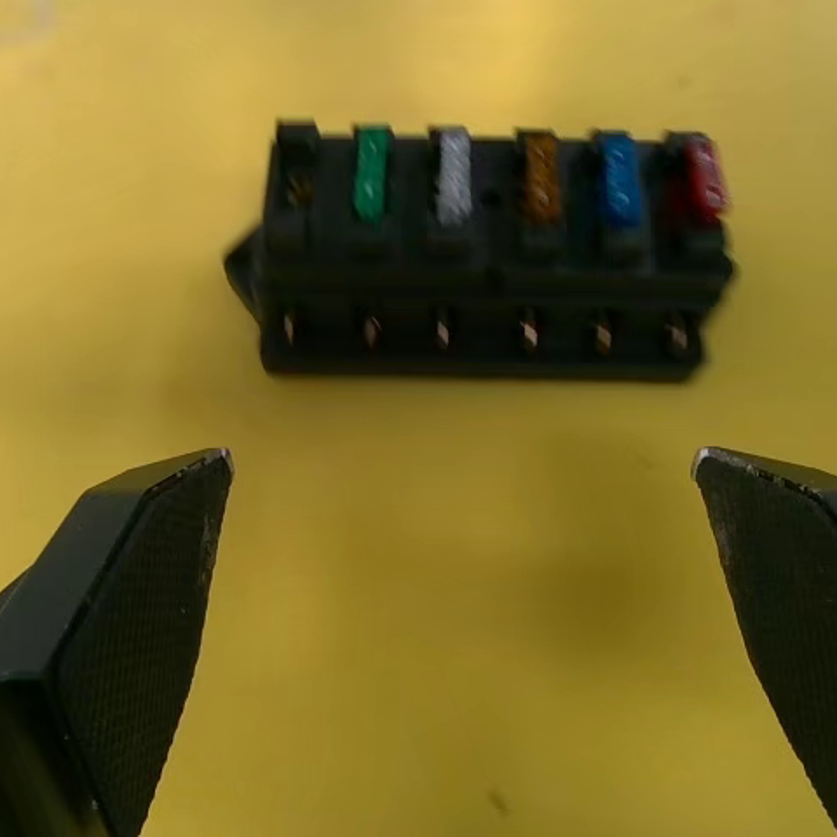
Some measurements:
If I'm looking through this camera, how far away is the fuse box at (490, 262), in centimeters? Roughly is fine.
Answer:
It's about 13 centimeters away.
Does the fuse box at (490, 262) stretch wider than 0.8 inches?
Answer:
Yes.
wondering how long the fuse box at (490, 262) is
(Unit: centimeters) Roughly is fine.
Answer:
10 centimeters end to end.
